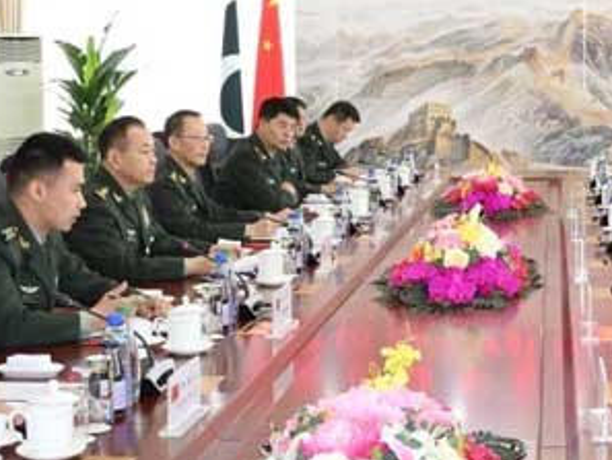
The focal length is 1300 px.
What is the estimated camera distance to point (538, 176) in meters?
8.02

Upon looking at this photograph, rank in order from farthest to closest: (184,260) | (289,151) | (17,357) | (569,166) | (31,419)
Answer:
(569,166) > (289,151) > (184,260) > (17,357) > (31,419)

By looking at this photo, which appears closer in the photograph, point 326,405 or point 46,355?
point 326,405

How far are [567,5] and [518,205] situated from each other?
11.9ft

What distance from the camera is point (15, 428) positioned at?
230 centimetres

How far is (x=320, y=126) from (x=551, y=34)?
5.94ft

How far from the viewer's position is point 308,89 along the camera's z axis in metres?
9.16

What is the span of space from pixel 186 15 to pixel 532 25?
2.50 metres

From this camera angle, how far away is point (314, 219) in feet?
15.7

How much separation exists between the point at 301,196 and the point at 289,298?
3748 millimetres

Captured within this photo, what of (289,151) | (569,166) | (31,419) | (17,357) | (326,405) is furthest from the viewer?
(569,166)

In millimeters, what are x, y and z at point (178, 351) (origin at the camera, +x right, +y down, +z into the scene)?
(-276, 265, 2903)

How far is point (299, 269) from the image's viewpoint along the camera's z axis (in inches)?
160

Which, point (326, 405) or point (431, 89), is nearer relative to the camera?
point (326, 405)

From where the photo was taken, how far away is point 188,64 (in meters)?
9.57

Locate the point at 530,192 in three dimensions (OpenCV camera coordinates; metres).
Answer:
(1.00, -0.17, 5.78)

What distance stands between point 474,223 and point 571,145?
5.57m

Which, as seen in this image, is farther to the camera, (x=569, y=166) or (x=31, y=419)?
(x=569, y=166)

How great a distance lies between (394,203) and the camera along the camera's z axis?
20.5 feet

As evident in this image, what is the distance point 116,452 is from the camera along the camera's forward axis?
2.17 m

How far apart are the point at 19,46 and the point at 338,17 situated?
2.22 meters

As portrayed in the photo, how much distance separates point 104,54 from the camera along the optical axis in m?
9.56

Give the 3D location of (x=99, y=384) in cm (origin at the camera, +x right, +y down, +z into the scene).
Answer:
(-36, 27, 234)
